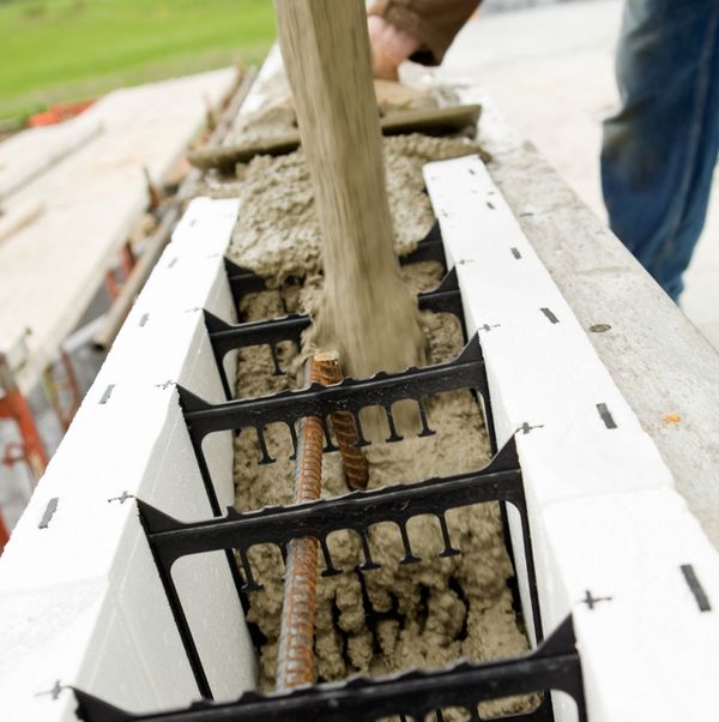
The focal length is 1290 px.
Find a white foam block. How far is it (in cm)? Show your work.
Position in the image: (536, 350)
Edges: (442, 163), (608, 492)
Apparent span = sqrt((608 - 442)^2 + (492 - 163)^2) = 369 px
Physical span: about 27.0 cm
Distance = focal length * physical span / apparent span = 1290 * 27.0 / 369 = 94.4 cm
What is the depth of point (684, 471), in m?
0.868
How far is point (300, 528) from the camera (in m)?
0.874
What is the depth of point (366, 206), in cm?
104.0
